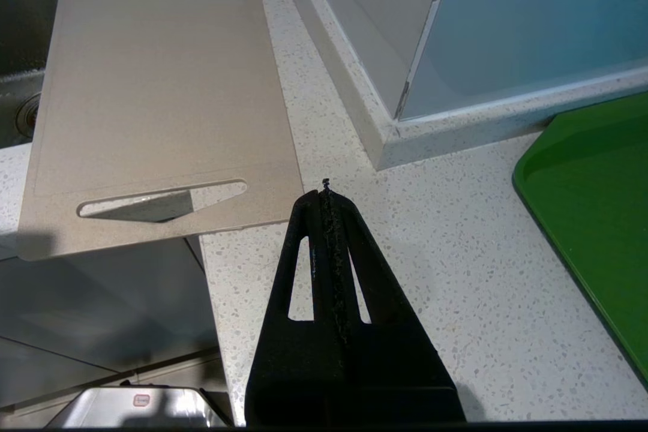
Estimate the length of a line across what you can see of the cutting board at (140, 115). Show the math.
Actual size ≈ 26.6 cm
Edges: (35, 132), (281, 94)
Size in the image = √((281 - 35)² + (132 - 94)²) = 249 px
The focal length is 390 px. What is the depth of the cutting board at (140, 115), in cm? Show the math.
Depth = focal length · actual size / size in the image = 390 · 26.6 / 249 = 41.7 cm
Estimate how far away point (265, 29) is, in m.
0.486
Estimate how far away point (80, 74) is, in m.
0.447
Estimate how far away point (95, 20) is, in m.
0.489
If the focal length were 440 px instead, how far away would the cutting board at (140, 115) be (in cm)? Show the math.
Depth = focal length · actual size / size in the image = 440 · 26.6 / 249 = 47.0 cm
